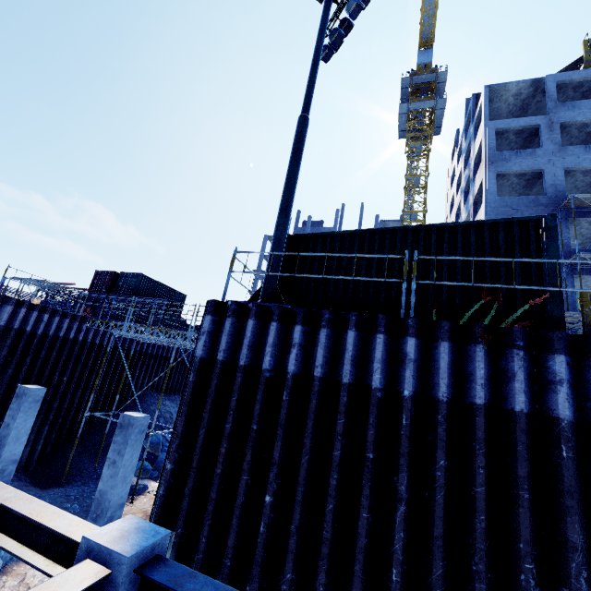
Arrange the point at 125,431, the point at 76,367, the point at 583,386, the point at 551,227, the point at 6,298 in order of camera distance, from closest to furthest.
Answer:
the point at 583,386 → the point at 551,227 → the point at 125,431 → the point at 6,298 → the point at 76,367

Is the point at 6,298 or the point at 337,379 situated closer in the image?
the point at 337,379

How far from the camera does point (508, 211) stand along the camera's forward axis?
20.6m

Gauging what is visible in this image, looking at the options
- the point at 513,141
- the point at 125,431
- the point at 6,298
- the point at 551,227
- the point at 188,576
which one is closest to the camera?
the point at 188,576

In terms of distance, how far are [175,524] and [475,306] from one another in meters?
6.69

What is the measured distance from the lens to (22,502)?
3.62 metres

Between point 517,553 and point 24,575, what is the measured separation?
11.3 meters

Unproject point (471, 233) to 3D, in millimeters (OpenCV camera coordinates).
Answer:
(3795, -1345, 6375)

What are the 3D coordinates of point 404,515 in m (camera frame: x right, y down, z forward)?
(1.55, 3.14, 4.21)

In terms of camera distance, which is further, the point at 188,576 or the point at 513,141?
the point at 513,141

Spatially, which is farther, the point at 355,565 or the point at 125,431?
the point at 125,431

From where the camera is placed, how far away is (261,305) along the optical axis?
238 inches

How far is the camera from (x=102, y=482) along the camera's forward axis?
8562 mm

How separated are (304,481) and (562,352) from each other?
14.2 feet

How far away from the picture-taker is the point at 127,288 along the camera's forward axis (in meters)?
25.5

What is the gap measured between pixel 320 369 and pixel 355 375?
0.59 meters

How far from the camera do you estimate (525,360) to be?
4414 millimetres

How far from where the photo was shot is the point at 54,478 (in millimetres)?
14258

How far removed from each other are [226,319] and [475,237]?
5.54 m

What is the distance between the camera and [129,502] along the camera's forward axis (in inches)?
477

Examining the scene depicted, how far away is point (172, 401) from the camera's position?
22.1 m

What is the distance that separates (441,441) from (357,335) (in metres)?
2.00

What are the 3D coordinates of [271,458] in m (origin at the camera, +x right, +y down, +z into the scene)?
(-0.40, 2.75, 4.99)
